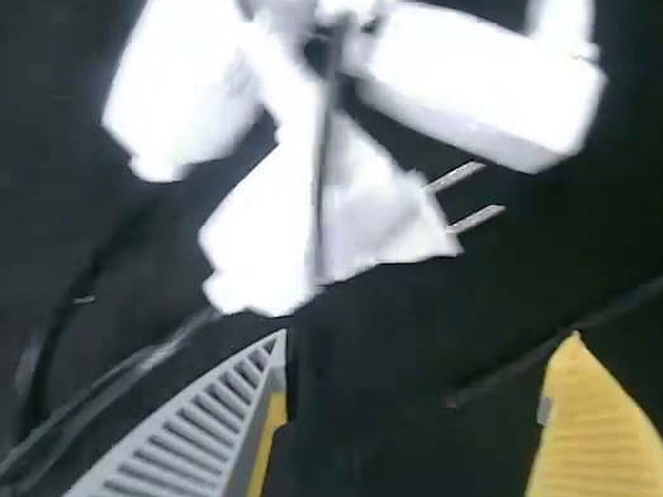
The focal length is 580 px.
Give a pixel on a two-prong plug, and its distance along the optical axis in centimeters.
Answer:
(335,214), 14.3 centimeters

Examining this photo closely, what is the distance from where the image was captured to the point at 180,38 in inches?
4.93

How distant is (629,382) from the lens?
177mm

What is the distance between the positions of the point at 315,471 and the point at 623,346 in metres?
0.10

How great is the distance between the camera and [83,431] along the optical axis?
18.4cm

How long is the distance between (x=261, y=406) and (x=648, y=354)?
0.13 m

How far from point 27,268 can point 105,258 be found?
2.4 centimetres

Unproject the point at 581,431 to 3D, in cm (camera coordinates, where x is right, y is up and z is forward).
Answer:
(4.2, -3.1, 9.7)

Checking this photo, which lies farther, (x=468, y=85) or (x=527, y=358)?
(x=527, y=358)

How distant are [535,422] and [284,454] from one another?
8.0 centimetres

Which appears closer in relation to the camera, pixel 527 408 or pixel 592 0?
pixel 592 0

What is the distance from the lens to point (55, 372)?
180 mm

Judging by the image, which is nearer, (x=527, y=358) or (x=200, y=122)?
(x=200, y=122)

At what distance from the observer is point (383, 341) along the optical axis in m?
0.18

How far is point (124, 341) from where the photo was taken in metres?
0.18

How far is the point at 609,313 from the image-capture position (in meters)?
0.17

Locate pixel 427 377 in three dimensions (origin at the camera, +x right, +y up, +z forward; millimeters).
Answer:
(30, -40, 178)

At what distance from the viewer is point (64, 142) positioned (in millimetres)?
162
